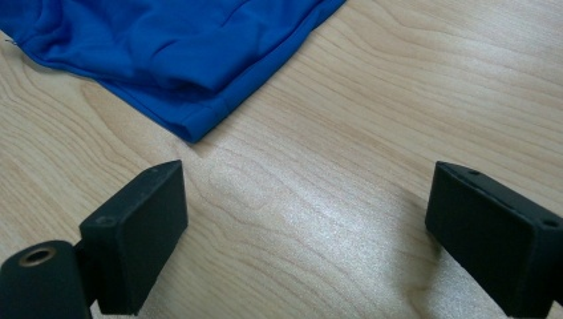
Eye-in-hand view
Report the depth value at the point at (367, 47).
143 millimetres.
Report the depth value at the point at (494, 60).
138 millimetres.
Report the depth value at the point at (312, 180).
109 millimetres.
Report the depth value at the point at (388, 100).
127 millimetres.
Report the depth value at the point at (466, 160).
113 millimetres.
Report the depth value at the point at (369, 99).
127 millimetres.
